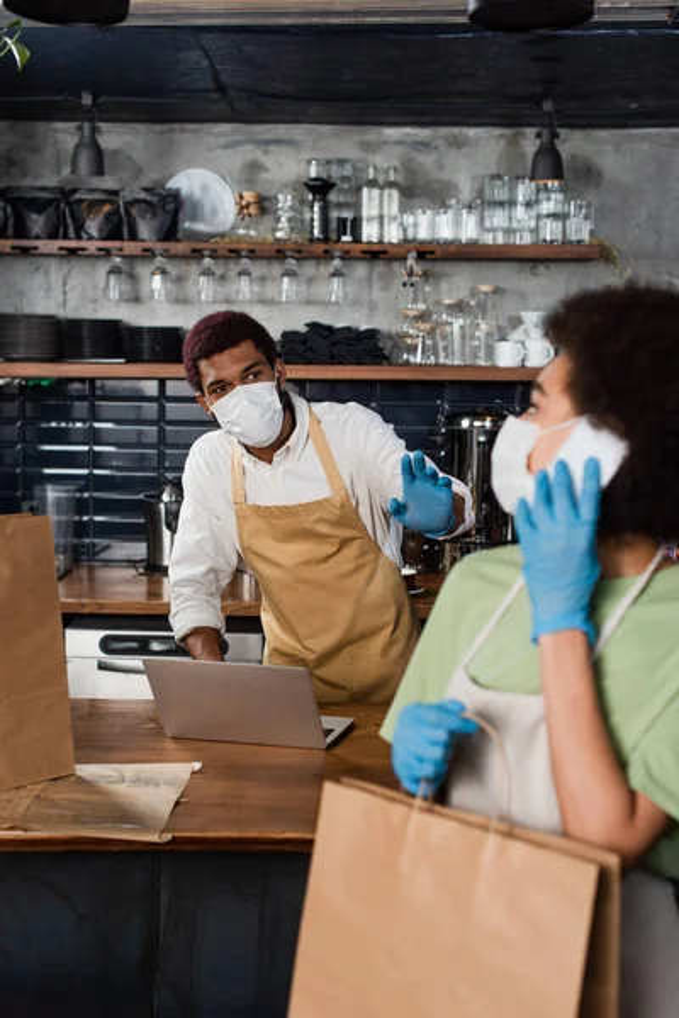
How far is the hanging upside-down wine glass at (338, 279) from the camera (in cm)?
551.2
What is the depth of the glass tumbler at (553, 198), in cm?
538.3
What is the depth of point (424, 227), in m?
5.414
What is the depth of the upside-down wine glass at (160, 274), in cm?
540.6
